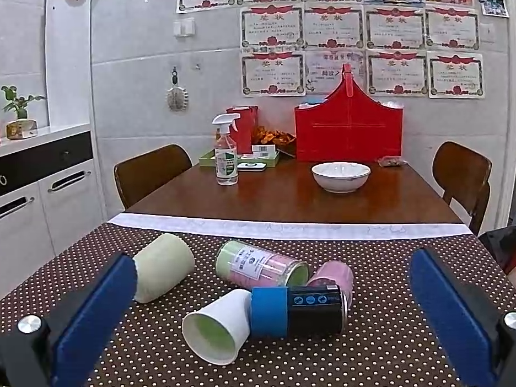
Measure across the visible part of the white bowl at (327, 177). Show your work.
Physical span ≈ 15.0 cm
Opposite edges: (314, 177), (367, 177)
Span in the image = 367 - 314 = 53 px
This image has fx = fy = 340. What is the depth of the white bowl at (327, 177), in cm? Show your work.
Distance = focal length · physical span / span in the image = 340 · 15.0 / 53 = 96.2 cm
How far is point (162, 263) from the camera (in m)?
0.470
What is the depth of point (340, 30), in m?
1.387
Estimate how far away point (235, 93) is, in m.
1.520
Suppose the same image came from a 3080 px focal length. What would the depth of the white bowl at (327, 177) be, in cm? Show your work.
Distance = focal length · physical span / span in the image = 3080 · 15.0 / 53 = 871.7 cm
